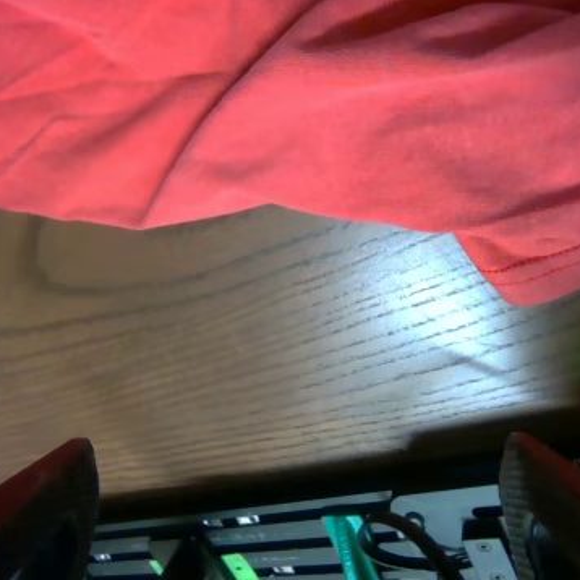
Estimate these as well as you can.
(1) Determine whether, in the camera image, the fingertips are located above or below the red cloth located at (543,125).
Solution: The fingertips appear below the red cloth located at (543,125) in the camera image.
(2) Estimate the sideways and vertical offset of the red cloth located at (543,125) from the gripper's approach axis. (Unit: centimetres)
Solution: It's 8.0 centimetres to the right and 4.8 centimetres up.
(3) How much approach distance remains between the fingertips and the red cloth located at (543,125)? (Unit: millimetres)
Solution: About 105 millimetres.
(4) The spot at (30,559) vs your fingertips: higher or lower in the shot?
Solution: In the shot, the spot at (30,559) appears lower than the fingertips.
